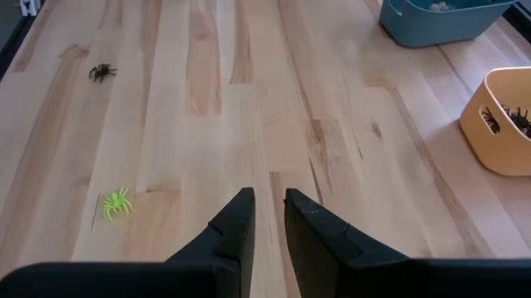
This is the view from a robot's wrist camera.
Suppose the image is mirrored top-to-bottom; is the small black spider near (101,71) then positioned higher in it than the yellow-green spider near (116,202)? no
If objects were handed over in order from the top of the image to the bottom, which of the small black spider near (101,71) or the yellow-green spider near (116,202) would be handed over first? the small black spider
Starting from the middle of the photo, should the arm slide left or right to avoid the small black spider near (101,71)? right
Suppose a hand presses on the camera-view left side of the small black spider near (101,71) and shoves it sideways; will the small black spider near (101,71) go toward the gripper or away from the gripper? toward the gripper
